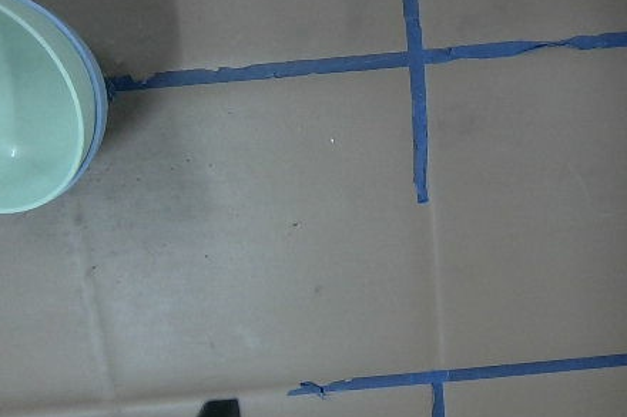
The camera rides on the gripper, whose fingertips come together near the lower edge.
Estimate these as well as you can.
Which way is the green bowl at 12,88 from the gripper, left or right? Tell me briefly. Confirmed: left.
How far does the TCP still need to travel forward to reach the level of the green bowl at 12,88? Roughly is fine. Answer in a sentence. That'd be 11 inches.
